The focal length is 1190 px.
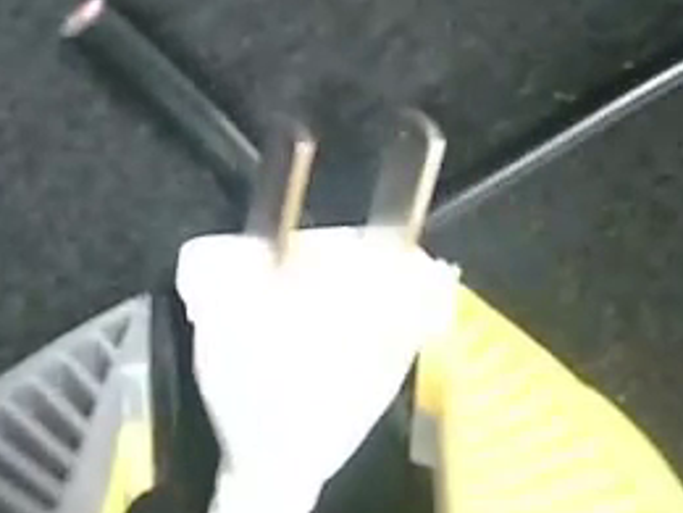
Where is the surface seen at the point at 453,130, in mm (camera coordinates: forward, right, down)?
(118, 11, -12)

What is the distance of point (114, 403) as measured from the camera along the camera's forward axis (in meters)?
0.106

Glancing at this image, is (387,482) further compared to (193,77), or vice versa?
(387,482)

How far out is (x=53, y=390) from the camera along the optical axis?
0.108m

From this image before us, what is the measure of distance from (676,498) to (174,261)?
4.9cm

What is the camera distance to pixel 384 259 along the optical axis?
116 millimetres

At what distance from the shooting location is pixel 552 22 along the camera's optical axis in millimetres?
116

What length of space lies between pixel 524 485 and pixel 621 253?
0.123 feet

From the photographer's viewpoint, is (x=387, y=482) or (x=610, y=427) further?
(x=387, y=482)

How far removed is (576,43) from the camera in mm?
118

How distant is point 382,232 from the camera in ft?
0.387

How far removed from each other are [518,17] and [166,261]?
0.135ft

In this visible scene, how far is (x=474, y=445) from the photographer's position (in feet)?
0.340

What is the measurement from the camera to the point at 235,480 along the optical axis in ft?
0.382

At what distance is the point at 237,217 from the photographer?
116 mm

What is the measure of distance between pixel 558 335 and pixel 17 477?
61 mm

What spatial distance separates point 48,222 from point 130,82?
1.5 cm

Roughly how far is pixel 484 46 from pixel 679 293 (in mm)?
37

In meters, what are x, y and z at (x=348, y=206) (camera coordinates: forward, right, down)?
(0.118, 0.001, -0.005)

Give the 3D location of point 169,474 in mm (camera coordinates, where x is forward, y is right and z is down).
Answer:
(121, -17, 22)
